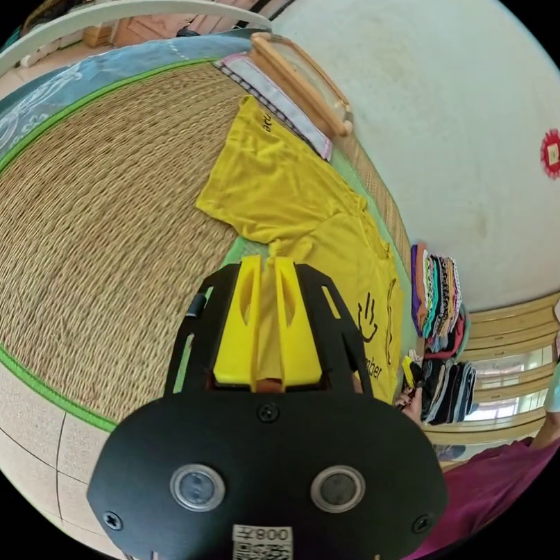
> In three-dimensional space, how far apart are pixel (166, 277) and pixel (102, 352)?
~12.4 centimetres
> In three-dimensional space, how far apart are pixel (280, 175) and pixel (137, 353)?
~41.5 centimetres
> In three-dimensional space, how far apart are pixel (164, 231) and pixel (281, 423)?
~26.0 centimetres
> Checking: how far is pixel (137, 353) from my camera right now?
It's about 18.5 centimetres away.
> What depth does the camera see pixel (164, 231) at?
22.8 centimetres from the camera.
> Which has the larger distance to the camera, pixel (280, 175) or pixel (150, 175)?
Pixel (280, 175) is deeper.
